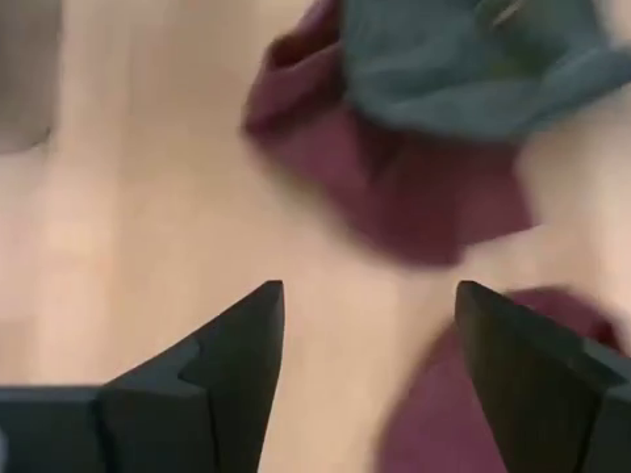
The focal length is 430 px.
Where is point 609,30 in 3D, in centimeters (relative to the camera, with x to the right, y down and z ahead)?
(22.0, -15.4, 31.2)

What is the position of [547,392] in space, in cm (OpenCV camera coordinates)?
(3.8, 2.5, 6.8)

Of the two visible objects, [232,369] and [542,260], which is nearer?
[232,369]

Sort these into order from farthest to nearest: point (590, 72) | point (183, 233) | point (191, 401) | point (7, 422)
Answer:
point (183, 233) → point (590, 72) → point (191, 401) → point (7, 422)

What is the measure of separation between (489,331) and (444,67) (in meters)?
0.220

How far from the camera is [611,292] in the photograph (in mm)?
277

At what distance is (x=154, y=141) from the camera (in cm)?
29.7

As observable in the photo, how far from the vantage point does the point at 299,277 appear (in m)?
0.279

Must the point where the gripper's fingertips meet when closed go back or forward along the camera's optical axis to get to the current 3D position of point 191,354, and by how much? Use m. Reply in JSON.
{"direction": "back", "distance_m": 0.042}

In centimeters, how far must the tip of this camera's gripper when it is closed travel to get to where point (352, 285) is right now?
17.1

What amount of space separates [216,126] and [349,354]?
17.8 centimetres

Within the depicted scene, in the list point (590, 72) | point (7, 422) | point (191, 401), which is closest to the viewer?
point (7, 422)

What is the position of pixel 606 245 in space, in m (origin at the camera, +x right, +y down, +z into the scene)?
(0.198, 0.006, 0.283)

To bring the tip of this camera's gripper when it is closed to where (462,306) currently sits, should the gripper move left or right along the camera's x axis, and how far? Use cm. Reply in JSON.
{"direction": "right", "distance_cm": 2.2}

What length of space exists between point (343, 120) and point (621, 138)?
20.1cm

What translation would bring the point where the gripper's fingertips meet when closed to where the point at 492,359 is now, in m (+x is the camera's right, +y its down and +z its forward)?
(0.023, 0.006, -0.023)

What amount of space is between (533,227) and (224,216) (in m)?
0.209

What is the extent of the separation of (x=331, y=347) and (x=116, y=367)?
0.443 feet

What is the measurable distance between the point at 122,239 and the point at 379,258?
0.169 meters

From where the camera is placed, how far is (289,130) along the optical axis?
270 mm

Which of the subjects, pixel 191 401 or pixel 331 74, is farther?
pixel 331 74

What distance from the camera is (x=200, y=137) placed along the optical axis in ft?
0.977

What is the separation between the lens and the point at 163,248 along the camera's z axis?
28.3cm

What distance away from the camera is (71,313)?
274 millimetres

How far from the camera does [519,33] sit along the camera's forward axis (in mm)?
292

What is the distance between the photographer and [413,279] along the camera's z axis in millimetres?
278

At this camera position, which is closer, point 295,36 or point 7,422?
point 7,422
